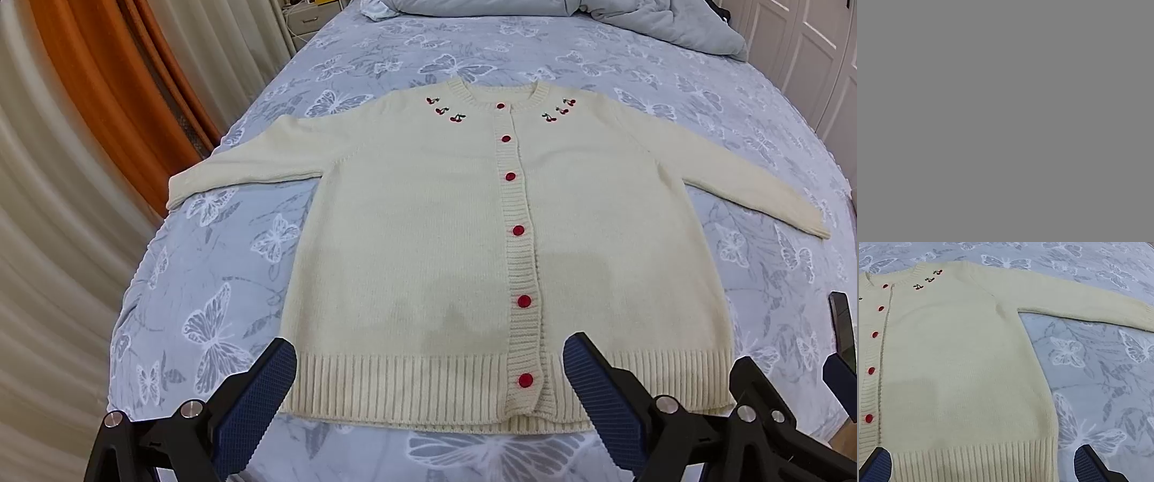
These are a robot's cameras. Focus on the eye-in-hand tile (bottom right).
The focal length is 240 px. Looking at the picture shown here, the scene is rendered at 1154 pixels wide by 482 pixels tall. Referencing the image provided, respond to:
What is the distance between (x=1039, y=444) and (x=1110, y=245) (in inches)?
35.07

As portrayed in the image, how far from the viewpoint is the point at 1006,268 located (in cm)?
57.3

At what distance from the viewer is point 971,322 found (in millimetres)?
424

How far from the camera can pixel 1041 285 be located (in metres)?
0.536

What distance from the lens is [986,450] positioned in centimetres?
27.7

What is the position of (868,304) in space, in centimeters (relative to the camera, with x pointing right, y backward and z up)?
(-30.2, -45.8, 13.5)

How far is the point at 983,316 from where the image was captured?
438 millimetres

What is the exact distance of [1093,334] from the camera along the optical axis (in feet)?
1.455

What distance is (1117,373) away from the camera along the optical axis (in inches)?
15.27

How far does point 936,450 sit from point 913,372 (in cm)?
12.7

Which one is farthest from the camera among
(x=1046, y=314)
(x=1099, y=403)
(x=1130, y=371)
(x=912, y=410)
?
(x=1046, y=314)

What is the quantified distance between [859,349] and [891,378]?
11.2cm

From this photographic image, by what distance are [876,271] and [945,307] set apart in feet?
0.968

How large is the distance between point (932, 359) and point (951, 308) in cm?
14.0

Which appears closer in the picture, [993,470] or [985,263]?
[993,470]

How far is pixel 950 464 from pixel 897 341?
0.761 feet

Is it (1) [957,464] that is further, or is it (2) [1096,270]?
(2) [1096,270]

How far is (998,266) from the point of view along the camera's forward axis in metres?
0.585

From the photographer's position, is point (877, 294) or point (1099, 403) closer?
point (1099, 403)

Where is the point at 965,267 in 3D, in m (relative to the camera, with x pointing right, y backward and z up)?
(-0.099, -0.563, 0.239)

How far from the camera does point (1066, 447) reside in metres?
0.297

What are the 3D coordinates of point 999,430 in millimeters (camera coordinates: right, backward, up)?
(-8, -298, -87)

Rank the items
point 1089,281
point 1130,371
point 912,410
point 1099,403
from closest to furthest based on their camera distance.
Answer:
point 912,410 < point 1099,403 < point 1130,371 < point 1089,281
